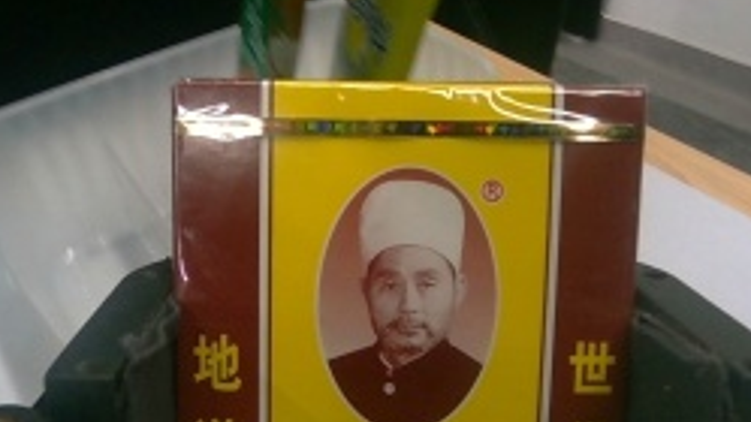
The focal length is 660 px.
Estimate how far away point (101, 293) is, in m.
0.353
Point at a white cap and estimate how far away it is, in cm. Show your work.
Location: (411, 212)
Edges: (360, 223), (462, 226)
Size in pixels = √((462 - 360)² + (226 - 223)²) = 102 px
Real size ≈ 1.3 cm
Distance from the camera = focal length × real size / size in pixels = 660 × 1.3 / 102 = 8.4 cm
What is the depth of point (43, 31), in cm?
116.8
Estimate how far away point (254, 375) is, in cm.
8.3
